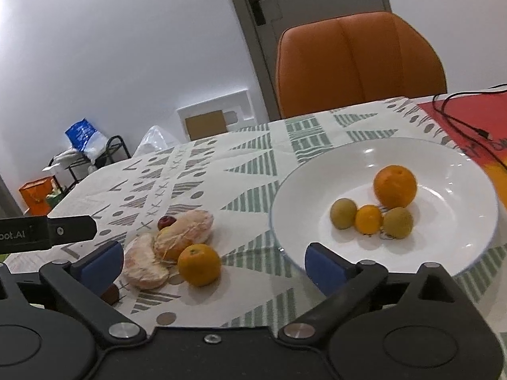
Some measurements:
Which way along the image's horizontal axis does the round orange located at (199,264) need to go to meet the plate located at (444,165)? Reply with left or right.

right

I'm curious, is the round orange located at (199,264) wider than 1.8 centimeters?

yes

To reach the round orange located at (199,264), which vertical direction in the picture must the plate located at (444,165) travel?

down

